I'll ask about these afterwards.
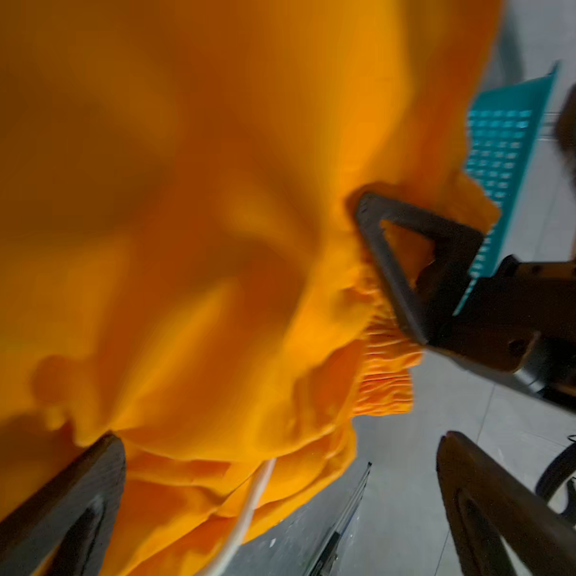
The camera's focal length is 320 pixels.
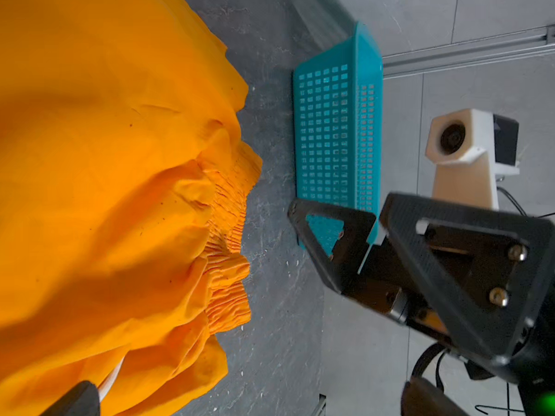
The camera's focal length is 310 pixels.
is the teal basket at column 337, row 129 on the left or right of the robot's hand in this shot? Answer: right
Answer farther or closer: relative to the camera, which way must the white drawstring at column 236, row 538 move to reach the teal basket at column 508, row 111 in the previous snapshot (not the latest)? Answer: farther
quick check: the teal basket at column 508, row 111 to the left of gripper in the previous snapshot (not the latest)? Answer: Nope.
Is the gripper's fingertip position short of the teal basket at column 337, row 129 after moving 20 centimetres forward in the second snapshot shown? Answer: Yep.
